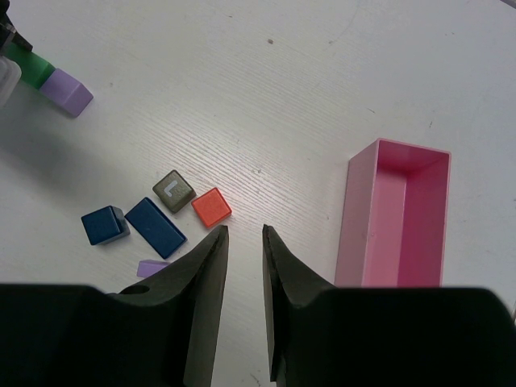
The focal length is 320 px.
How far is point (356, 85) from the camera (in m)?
0.37
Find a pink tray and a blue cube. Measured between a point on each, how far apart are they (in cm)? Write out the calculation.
Pink tray: pixel (391, 246), depth ≈ 34.7 cm
Blue cube: pixel (106, 226), depth ≈ 29.5 cm
Difference across the image ≈ 29.1 cm
Depth difference = 34.7 − 29.5 = 5.2 cm
Straight-line distance = √(difference across the image² + depth difference²) = √(29.1² + 5.2²) = 29.6 cm
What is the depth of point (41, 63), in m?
0.31
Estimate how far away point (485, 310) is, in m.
0.03
